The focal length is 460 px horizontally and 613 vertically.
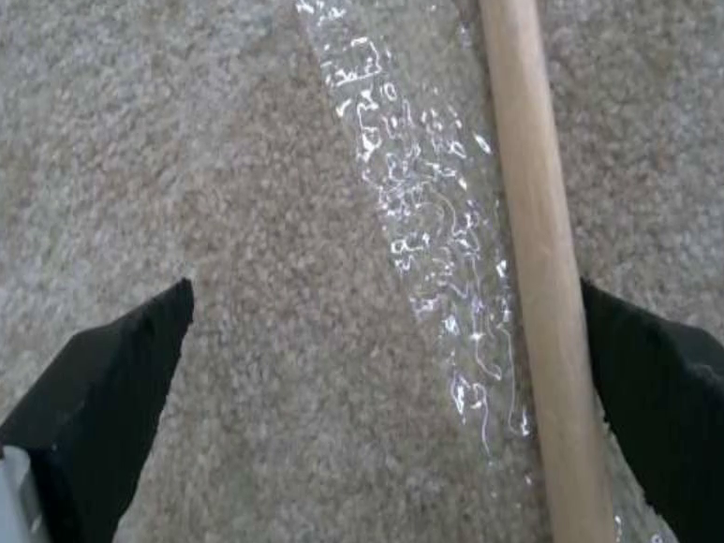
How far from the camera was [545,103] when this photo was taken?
122 millimetres

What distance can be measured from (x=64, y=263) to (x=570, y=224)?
13.9 cm

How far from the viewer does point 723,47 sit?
12.6cm

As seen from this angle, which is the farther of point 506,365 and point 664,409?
point 506,365

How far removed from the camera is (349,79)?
12.8 centimetres

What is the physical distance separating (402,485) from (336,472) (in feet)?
0.054

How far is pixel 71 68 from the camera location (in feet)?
0.438

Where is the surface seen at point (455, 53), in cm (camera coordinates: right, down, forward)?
(2.6, -4.5, 12.9)

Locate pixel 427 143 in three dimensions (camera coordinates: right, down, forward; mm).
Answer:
(18, -26, 125)

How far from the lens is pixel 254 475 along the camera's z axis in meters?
0.113

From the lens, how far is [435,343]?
11.6 centimetres

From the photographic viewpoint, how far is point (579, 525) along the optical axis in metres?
0.105

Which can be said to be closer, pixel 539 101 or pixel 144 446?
pixel 144 446

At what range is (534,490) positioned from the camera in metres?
0.111

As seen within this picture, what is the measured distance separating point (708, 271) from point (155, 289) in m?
0.144

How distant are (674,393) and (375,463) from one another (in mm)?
64

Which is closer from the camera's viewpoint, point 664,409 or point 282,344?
point 664,409

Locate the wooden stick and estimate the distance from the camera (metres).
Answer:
(544, 270), 0.115 metres
